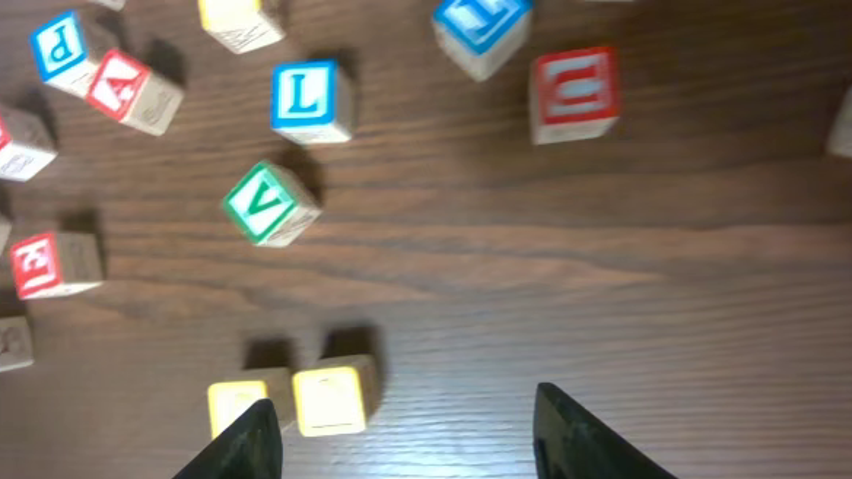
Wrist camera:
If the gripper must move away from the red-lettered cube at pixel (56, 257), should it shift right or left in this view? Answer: Right
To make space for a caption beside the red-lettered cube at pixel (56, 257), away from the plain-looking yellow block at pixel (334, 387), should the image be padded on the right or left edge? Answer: Left
